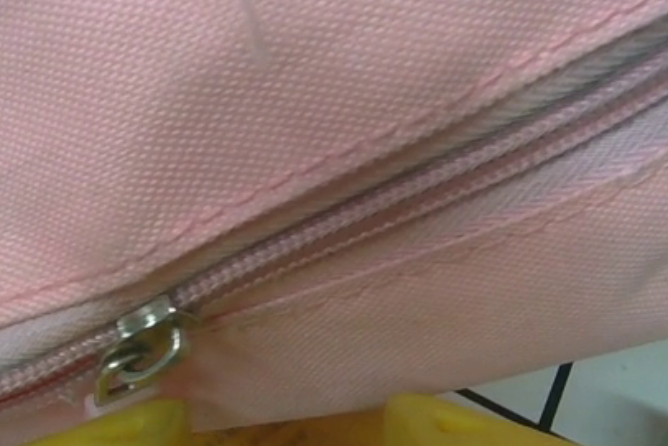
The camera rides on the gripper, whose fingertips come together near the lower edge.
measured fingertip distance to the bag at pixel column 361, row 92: 5.1 centimetres
